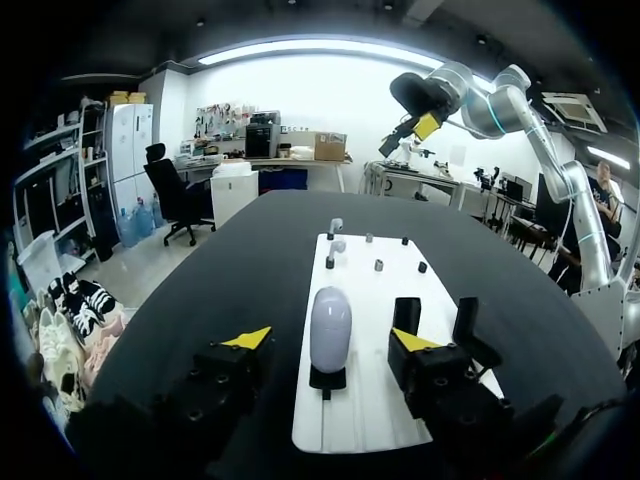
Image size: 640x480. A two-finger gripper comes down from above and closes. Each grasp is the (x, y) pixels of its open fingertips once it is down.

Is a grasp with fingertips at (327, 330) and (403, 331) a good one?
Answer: No

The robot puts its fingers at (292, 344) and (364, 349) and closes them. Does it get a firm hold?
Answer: Yes

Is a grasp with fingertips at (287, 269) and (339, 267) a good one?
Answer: No

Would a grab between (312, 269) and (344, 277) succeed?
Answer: No

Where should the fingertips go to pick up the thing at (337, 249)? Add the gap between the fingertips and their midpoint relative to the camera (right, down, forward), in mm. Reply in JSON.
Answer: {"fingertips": [[319, 258], [350, 264]], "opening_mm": 38, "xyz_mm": [0, 12, 254]}

